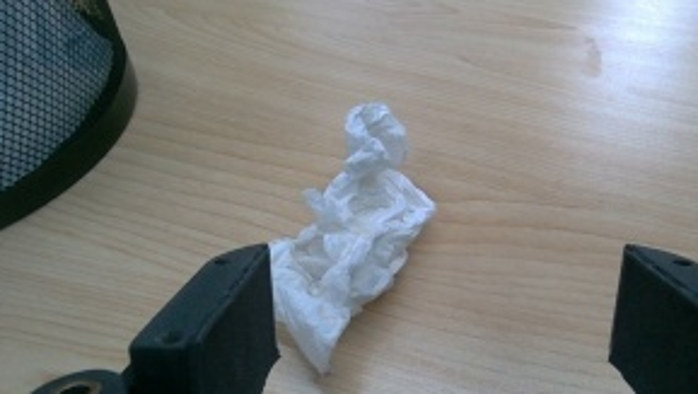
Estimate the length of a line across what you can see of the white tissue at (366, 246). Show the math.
True span ≈ 3.8 cm
Edges: (314, 215), (399, 266)
Span in pixels = √((399 - 314)² + (266 - 215)²) = 99 px
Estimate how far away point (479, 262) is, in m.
0.202
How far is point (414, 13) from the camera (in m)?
0.326
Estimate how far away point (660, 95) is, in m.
0.264
